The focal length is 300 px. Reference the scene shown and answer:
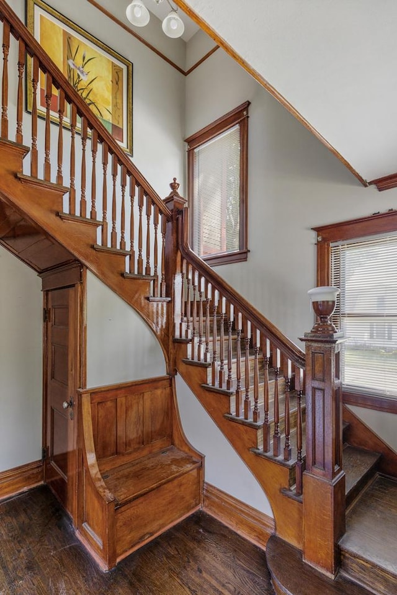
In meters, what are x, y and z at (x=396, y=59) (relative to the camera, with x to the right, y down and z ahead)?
(0.89, -1.07, 1.36)

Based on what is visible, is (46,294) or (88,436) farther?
(46,294)

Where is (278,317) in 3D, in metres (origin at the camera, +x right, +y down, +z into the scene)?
(0.82, 0.20, 3.11)

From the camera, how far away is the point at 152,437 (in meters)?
2.59

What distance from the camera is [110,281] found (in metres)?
2.29

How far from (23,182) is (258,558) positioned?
2797mm

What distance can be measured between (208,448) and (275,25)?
8.62 ft

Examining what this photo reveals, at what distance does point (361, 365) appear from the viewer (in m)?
2.57

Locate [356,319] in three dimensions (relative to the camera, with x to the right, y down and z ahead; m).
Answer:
(1.36, 0.19, 2.60)

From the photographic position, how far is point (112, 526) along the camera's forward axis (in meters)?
1.86

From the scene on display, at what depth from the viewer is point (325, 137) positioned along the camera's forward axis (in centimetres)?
198

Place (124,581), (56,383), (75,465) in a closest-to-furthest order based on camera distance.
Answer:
(124,581) → (75,465) → (56,383)

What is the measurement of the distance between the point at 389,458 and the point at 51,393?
287 centimetres

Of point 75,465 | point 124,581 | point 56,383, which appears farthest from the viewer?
point 56,383

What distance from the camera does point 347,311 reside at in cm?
266

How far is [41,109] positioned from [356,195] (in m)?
3.20

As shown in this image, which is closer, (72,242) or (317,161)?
(72,242)

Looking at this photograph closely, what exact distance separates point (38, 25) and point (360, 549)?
5.08 m

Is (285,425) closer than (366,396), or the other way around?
(285,425)

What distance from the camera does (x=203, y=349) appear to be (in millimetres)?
2537

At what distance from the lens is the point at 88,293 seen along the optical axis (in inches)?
87.4

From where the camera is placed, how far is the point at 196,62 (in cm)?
432

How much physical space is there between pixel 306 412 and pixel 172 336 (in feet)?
4.24
